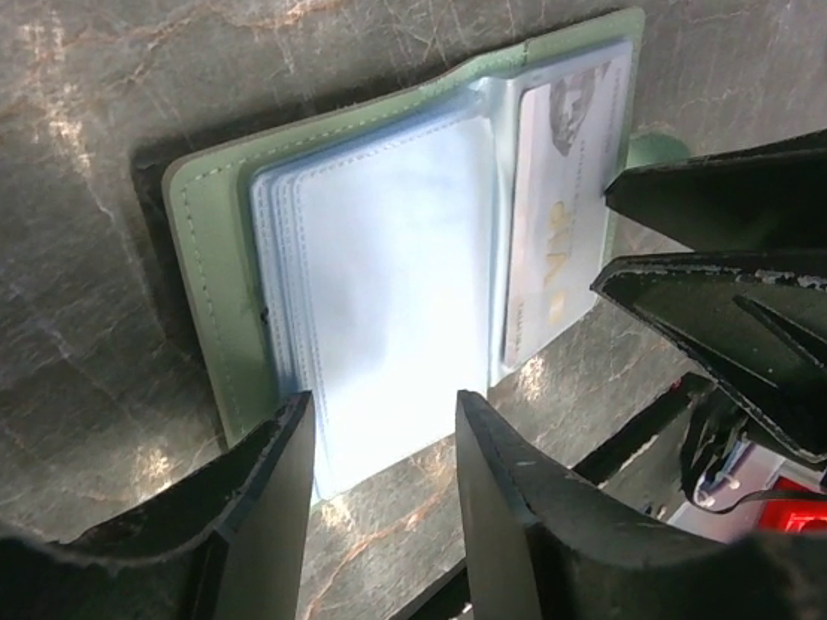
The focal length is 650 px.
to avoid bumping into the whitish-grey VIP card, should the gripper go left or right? Left
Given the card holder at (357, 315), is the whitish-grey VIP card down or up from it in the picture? Up
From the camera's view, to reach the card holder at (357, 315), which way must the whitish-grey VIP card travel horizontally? Left
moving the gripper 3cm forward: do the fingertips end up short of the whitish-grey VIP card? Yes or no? Yes
